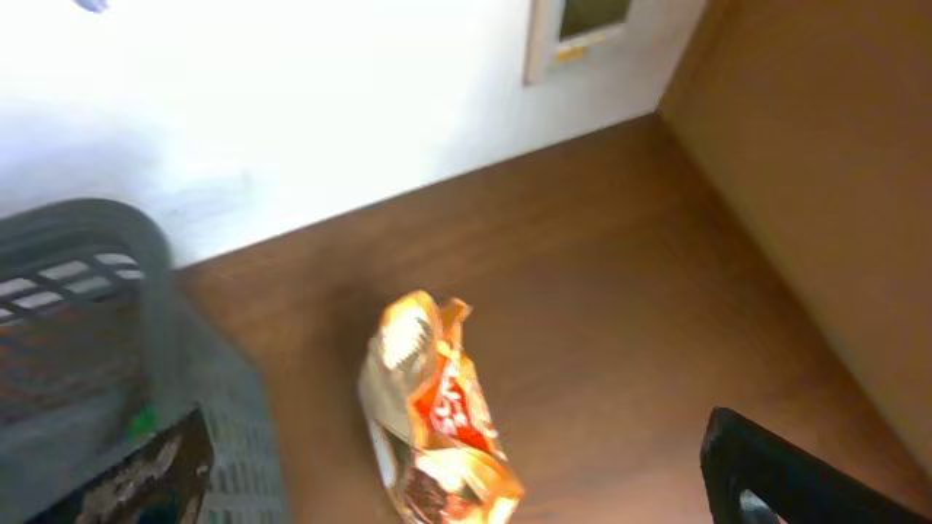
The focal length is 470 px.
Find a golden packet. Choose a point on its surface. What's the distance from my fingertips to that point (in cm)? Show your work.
Where the fingertips would meet: pixel (460, 434), depth ≈ 9.5 cm
Golden packet: pixel (452, 482), depth ≈ 33.2 cm
Ahead = object depth − fingertip depth = 33.2 − 9.5 = 23.7 cm
Right of the fingertips ≈ -0.7 cm
Down from the fingertips ≈ 12.2 cm
Straight-line distance = √(ahead² + right² + down²) = √(23.7² + (-0.7)² + 12.2²) = 26.7 cm
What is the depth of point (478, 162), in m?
0.640
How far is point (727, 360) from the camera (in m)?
0.536
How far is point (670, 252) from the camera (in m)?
0.596
